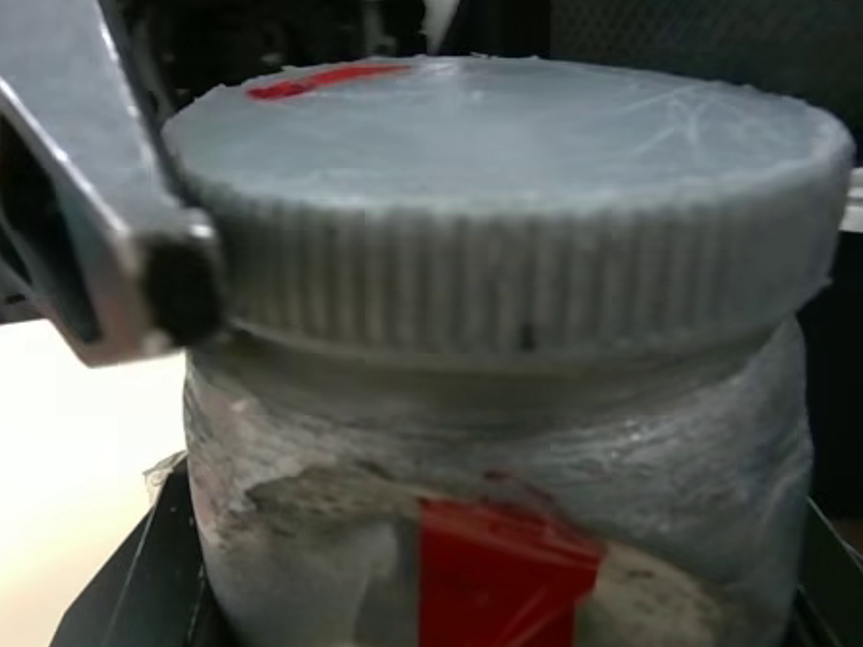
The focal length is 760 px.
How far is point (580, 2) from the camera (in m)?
0.083
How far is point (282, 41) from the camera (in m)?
0.094
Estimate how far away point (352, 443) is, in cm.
5.3
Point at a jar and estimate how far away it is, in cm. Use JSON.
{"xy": [501, 456], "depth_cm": 5.2}
